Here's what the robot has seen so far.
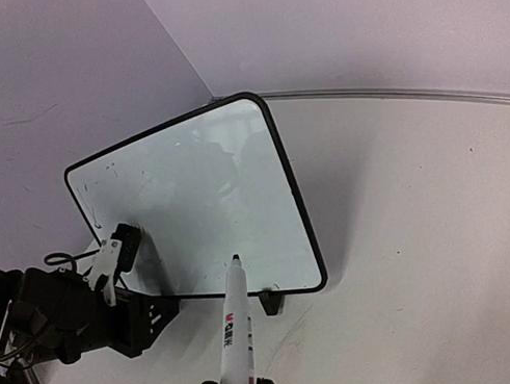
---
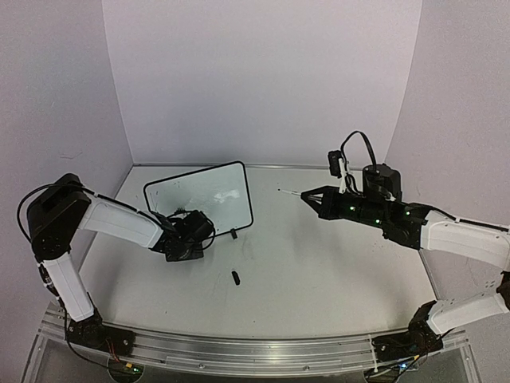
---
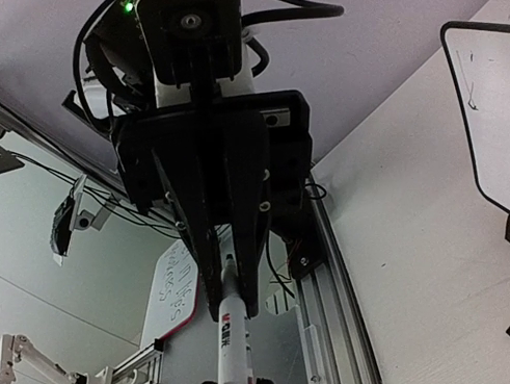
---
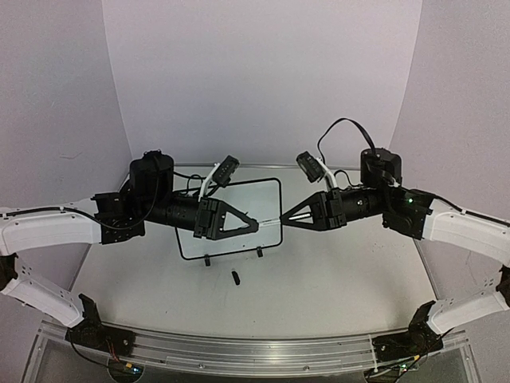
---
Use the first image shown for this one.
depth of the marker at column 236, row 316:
11.2 cm
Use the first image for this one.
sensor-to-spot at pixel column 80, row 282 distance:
28.2 cm
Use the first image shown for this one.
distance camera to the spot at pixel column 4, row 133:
57.2 cm
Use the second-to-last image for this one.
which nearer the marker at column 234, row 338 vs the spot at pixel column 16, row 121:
the marker at column 234, row 338
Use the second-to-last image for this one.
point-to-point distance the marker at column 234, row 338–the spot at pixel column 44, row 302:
185.0 cm
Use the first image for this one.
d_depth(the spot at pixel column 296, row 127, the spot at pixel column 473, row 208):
26.4 cm
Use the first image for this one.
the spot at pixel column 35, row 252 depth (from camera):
64.3 cm
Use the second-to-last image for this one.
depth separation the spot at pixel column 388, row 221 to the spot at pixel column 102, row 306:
107.2 cm
